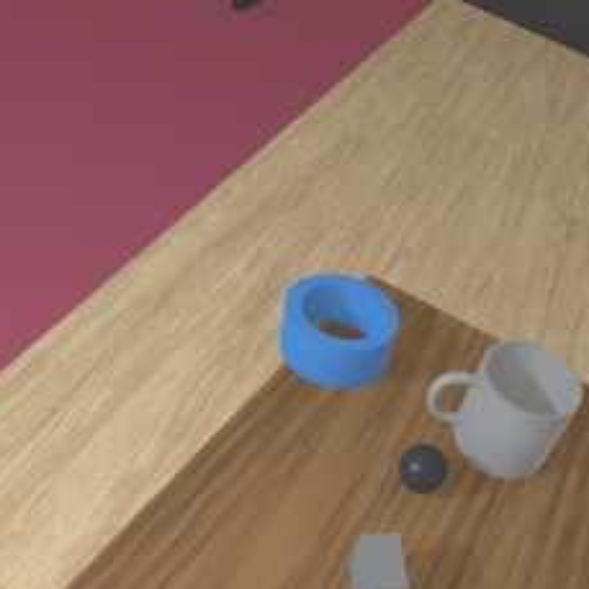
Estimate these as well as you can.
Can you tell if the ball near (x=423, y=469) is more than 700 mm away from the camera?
No
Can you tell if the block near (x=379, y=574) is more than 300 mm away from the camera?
Yes
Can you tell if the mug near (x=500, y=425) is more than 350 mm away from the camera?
Yes
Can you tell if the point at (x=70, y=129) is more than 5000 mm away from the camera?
No
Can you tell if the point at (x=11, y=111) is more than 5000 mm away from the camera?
No
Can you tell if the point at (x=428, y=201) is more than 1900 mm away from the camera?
No
